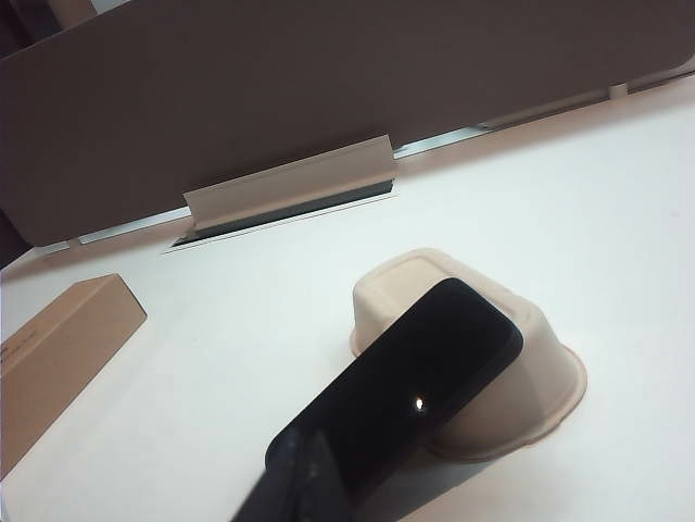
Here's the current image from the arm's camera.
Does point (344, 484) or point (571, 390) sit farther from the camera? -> point (571, 390)
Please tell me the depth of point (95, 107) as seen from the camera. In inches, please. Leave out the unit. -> 33
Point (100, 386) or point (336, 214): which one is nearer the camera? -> point (100, 386)
